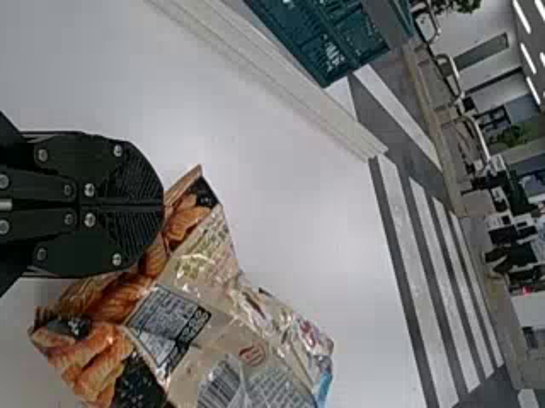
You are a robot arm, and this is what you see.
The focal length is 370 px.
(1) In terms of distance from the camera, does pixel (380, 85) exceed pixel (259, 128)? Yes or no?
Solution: yes
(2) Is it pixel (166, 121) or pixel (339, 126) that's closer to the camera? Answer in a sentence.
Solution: The closer one is pixel (166, 121).
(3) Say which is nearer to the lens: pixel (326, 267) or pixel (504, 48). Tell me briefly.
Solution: Going with pixel (326, 267).
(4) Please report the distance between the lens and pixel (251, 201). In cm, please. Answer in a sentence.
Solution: I'd say 36.4cm.
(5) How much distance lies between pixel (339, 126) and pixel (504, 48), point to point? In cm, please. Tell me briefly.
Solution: roughly 1291.1cm
